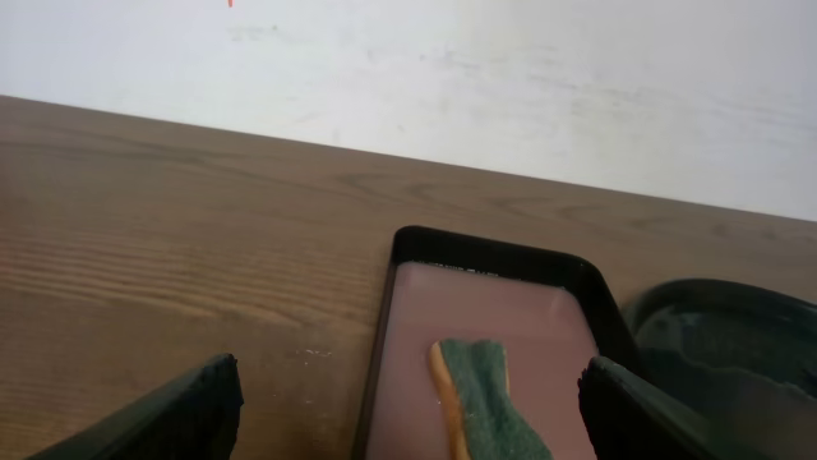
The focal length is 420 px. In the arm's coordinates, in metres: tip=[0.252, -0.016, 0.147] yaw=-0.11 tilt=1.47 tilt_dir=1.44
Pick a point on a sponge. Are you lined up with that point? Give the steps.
Sponge: at (492, 435)
Spot straight below the gripper: below the image
Offset right in the image ≈ 0.070 m
Offset up in the image ≈ 0.070 m
Image right, in the arm's axes = (cos(yaw), sin(yaw)) = (cos(-0.11), sin(-0.11)) = (0.994, -0.110)
Image up, in the arm's axes = (-sin(yaw), cos(yaw)) = (0.110, 0.994)
Move = offset right × image right + offset up × image up = 0.070 × (0.994, -0.110) + 0.070 × (0.110, 0.994) = (0.077, 0.062) m
Goal = tip + move = (0.252, -0.016) + (0.077, 0.062) = (0.329, 0.046) m
Distance to move = √(0.077² + 0.062²) = 0.099 m
Lined up (within 0.02 m)? 0.099 ≥ 0.02, so no
